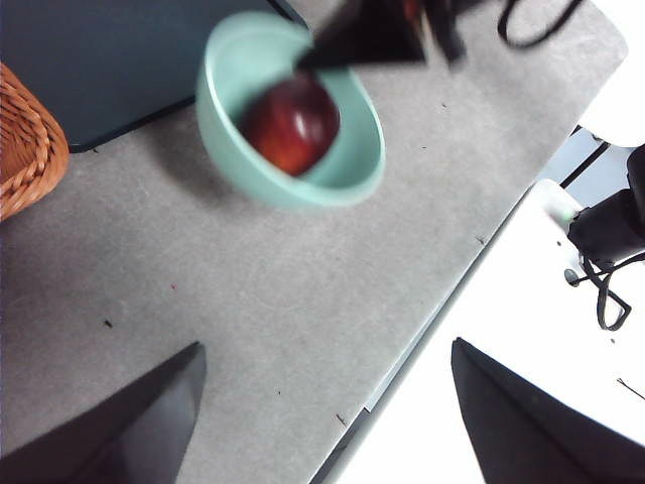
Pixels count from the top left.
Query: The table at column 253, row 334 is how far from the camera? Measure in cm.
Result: 30.6
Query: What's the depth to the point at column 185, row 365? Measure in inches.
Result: 4.2
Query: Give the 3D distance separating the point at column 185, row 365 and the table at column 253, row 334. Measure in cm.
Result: 20.3
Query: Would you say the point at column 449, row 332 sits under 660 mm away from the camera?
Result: Yes
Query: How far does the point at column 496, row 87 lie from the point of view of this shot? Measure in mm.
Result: 547
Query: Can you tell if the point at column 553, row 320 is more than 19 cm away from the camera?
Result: Yes
